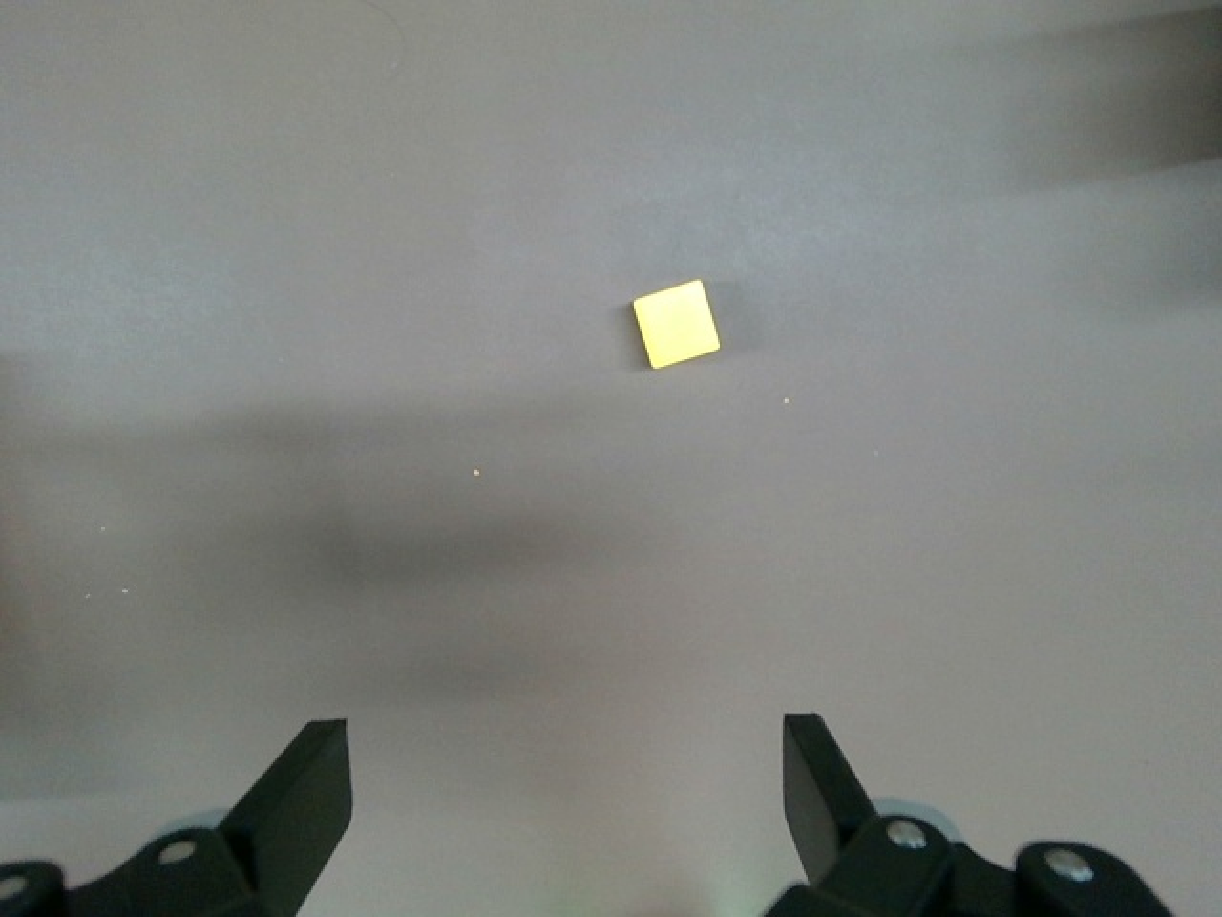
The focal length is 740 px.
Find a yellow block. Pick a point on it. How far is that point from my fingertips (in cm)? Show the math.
Where the fingertips would meet: at (567, 730), depth ≈ 16.4 cm
Yellow block: at (673, 316), depth ≈ 50.1 cm
Forward = object depth - fingertip depth = 50.1 - 16.4 = 33.7 cm
Right of the fingertips ≈ 5.0 cm
Down from the fingertips ≈ -15.8 cm
Distance = √(forward² + right² + down²) = √(33.7² + 5.0² + (-15.8)²) = 37.6 cm
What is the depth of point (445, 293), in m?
0.552
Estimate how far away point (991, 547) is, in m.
0.581
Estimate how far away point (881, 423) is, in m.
0.564
